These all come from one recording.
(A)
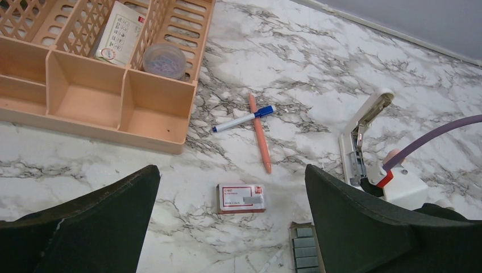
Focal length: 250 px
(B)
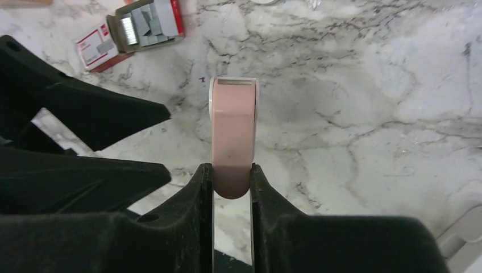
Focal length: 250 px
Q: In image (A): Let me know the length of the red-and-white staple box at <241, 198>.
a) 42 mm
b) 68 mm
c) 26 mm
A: b) 68 mm
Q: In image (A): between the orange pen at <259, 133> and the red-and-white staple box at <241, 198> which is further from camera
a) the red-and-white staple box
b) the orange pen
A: b) the orange pen
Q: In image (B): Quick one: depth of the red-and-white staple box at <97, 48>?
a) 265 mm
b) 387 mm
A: a) 265 mm
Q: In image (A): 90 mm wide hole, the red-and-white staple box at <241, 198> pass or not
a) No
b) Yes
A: b) Yes
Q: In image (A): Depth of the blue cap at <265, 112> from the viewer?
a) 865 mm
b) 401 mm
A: b) 401 mm
